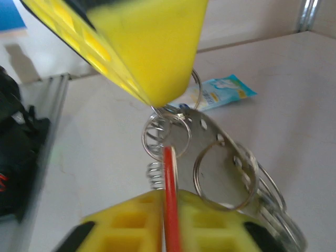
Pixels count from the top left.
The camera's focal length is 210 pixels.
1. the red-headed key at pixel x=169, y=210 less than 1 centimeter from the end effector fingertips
no
